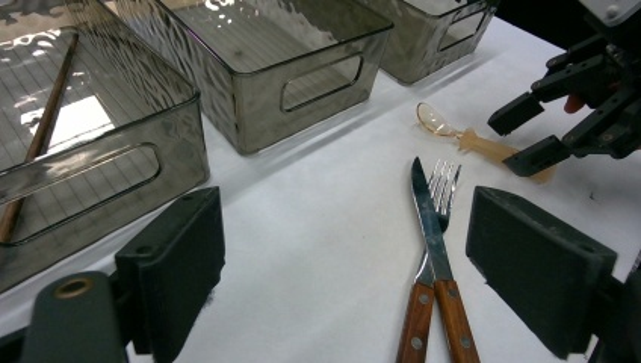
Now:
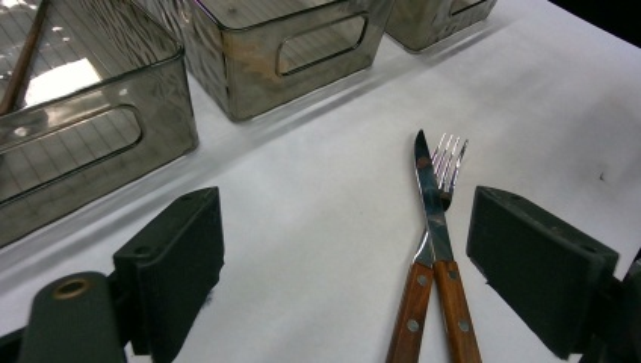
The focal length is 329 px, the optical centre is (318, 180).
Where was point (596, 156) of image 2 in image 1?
[585, 177]
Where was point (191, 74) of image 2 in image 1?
[203, 113]
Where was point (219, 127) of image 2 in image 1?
[229, 160]
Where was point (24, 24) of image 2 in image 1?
[52, 73]
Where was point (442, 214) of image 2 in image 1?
[440, 235]
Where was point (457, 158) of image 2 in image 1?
[452, 182]
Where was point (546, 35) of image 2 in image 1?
[531, 65]
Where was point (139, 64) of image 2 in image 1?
[156, 105]
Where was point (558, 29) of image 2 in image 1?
[542, 59]
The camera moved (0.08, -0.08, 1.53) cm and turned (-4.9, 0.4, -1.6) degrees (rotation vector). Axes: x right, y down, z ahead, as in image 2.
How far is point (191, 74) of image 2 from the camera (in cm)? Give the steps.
In image 1: (203, 113)
Lens distortion: small
With the camera's turn undone = (203, 113) rotated by (4.9, -0.4, 1.6) degrees = (200, 80)
Disparity in x = 200 - 191 = 9 px, too small to triangulate
Estimated depth ~ 26.2 cm
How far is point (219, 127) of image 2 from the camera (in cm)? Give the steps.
In image 1: (229, 160)
Lens distortion: small
With the camera's turn undone = (229, 160) rotated by (4.9, -0.4, 1.6) degrees = (227, 129)
Disparity in x = 227 - 219 = 8 px, too small to triangulate
Estimated depth ~ 23.8 cm
